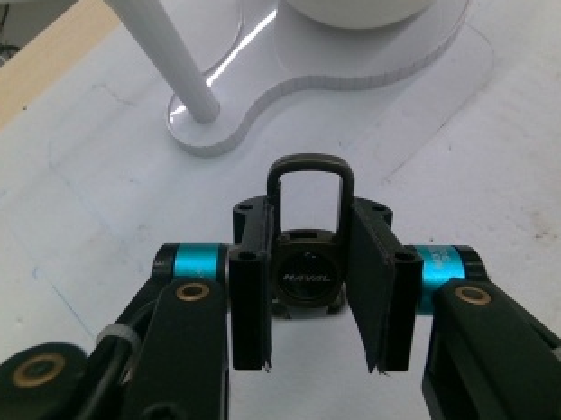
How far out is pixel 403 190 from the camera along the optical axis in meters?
0.256

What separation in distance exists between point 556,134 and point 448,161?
70 mm

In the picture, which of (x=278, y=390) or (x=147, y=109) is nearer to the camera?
(x=278, y=390)

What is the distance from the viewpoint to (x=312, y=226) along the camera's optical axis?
257 millimetres

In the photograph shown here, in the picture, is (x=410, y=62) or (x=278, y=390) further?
(x=410, y=62)

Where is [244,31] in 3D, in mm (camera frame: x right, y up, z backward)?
(-26, 130, -283)

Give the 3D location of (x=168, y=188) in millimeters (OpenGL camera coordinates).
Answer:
(-79, 15, -275)

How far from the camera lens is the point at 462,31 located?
0.279m

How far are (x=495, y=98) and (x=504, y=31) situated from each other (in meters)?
0.053

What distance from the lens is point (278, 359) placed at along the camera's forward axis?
23.9 cm

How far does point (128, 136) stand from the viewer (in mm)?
289

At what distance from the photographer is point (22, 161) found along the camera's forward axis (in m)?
0.294

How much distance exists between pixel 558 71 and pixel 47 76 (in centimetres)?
39.0

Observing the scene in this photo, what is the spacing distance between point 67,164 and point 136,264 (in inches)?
3.81

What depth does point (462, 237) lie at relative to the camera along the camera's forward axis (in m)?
0.244

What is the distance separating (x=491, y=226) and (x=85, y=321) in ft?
0.883

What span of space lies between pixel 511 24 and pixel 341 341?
24.7cm

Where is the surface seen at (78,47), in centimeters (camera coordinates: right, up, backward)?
(-17.3, 13.9, -32.8)

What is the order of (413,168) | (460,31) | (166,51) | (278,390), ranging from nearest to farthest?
(166,51) → (278,390) → (413,168) → (460,31)

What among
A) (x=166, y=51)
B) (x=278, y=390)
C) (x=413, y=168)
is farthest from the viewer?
(x=413, y=168)

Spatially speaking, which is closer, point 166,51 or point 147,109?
point 166,51

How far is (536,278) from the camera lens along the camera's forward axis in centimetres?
23.4

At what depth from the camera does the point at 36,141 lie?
0.974 ft
